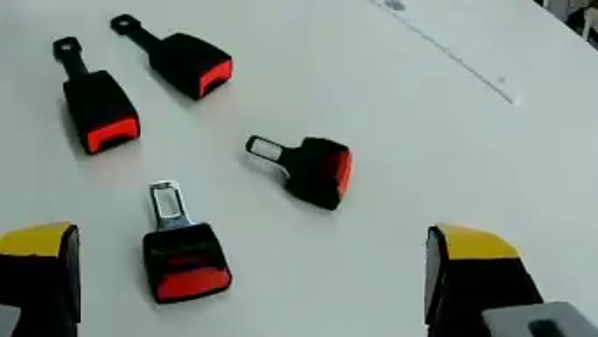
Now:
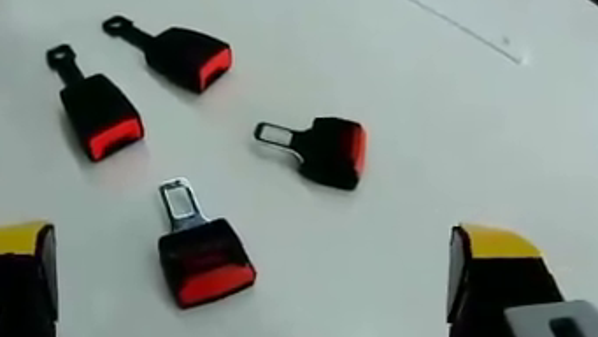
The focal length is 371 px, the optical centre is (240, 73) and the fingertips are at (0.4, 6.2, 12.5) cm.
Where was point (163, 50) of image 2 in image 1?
[167, 53]
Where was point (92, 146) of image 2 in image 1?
[88, 140]
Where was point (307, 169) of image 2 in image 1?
[293, 185]
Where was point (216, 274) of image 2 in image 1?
[194, 275]
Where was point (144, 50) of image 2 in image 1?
[149, 51]
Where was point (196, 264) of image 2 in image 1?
[176, 264]
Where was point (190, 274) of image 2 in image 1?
[170, 272]
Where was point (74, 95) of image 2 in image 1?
[76, 88]
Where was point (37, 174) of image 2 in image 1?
[35, 163]
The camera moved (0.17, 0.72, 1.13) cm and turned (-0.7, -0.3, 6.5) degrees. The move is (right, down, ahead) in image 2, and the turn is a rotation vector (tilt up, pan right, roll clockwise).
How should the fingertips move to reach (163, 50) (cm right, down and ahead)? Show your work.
Match in image 1: (167, 53)
Lens distortion: small
With the camera's turn undone = (167, 53) rotated by (0.7, 0.3, -6.5) degrees = (167, 57)
Parallax in y = 57 − 50 = 7 px, too small to triangulate
Depth by eye ≈ 34.2 cm
Right of the camera = (x − centre x) × depth ÷ focal length = (163 − 240) × 34.2 ÷ 371 = -7.1 cm
Down from the camera = (y − centre y) × depth ÷ focal length = (50 − 73) × 34.2 ÷ 371 = -2.1 cm
From the fingertips = (right, down, depth) − fingertips = (-7.1, -2.1, 34.2) − (0.4, 6.2, 12.5) = (-7.5, -8.3, 21.7) cm
Is that point where the fingertips would close? no
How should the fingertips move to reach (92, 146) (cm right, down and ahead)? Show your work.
Match in image 1: (88, 140)
Lens distortion: too large to triangulate
Depth by eye ≈ 26.3 cm
Right of the camera ≈ -11.3 cm
Down from the camera ≈ 5.6 cm
From the fingertips = (right, down, depth) − fingertips = (-11.3, 5.6, 26.3) − (0.4, 6.2, 12.5) = (-11.7, -0.6, 13.8) cm
Is that point where the fingertips would close? no
